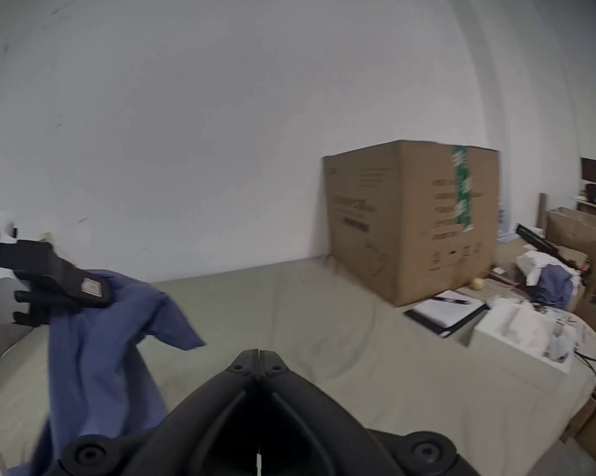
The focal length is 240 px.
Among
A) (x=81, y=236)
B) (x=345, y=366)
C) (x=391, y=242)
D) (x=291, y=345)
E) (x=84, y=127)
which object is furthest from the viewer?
(x=81, y=236)

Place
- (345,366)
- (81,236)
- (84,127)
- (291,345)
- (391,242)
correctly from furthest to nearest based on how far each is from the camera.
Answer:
1. (81,236)
2. (84,127)
3. (391,242)
4. (291,345)
5. (345,366)

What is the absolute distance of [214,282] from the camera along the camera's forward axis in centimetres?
99.6

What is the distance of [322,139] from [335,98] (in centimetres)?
23.3

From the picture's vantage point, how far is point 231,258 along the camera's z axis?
114.3 centimetres

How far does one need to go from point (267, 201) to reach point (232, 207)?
16.5 centimetres

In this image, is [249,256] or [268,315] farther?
[249,256]

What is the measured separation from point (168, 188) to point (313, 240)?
0.750m

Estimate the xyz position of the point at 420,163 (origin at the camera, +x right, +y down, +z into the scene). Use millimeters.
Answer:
(352, -210, 629)

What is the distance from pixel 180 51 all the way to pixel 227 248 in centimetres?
101.8

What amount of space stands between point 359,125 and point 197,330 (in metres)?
1.171

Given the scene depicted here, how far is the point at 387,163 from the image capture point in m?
0.685

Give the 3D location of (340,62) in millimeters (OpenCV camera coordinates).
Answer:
(258, -905, 1058)

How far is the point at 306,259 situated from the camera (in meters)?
1.212

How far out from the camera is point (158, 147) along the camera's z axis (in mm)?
944

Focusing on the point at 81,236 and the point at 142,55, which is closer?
the point at 142,55

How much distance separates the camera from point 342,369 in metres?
0.482

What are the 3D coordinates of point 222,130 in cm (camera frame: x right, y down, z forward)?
(-32.6, -49.5, 100.6)

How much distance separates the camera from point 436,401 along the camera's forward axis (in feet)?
1.176

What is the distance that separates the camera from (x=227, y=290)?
919 millimetres

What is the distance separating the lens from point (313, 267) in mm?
1112

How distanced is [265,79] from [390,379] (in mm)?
1225

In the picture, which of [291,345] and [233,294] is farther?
[233,294]
